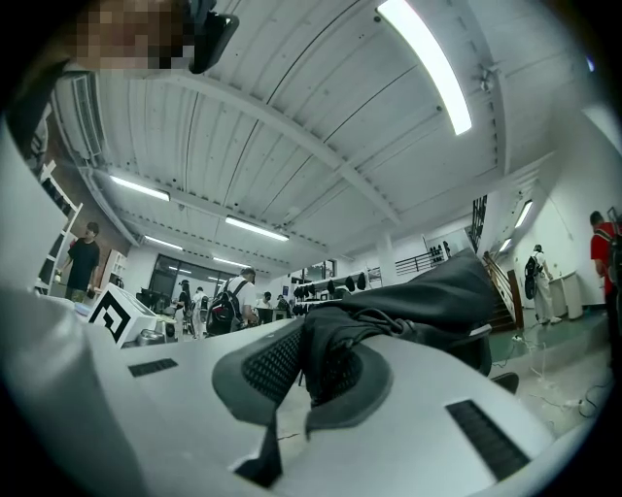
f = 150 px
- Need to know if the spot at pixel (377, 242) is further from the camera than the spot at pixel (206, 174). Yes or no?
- yes
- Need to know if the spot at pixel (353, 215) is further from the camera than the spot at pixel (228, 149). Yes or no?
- yes
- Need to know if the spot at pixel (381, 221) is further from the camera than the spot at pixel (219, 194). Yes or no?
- yes
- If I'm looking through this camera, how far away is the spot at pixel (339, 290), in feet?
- ~8.8 feet
